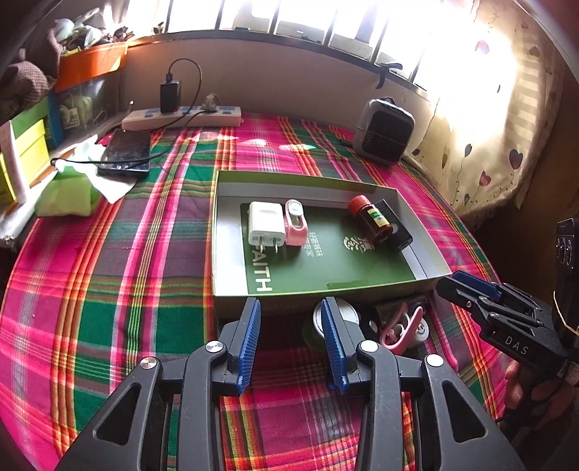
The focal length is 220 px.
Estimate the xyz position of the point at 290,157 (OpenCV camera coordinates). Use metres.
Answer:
(0.003, -0.144, 0.344)

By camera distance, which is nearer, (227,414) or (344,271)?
(227,414)

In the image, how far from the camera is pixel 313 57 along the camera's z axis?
16.09 inches

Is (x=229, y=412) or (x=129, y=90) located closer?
(x=229, y=412)

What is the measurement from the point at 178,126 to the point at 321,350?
0.444 meters

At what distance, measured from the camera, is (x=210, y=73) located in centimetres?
40.7

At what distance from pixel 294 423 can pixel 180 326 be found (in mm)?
107

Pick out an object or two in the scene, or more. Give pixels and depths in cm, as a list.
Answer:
- green box (231, 188): 23.7 cm
- white charger (265, 222): 20.1 cm
- pink clip (296, 222): 21.5 cm

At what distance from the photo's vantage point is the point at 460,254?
0.961 ft

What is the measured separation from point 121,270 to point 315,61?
59.5 centimetres

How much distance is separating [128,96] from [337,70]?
56.9 centimetres

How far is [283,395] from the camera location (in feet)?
0.422

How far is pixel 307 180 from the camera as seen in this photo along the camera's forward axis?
25.0 cm

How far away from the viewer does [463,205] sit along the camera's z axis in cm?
50.2

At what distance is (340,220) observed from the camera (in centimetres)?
26.2

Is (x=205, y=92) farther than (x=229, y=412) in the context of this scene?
Yes

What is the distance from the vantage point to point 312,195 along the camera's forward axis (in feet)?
0.865

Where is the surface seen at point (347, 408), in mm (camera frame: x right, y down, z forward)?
(43, 119, 129)
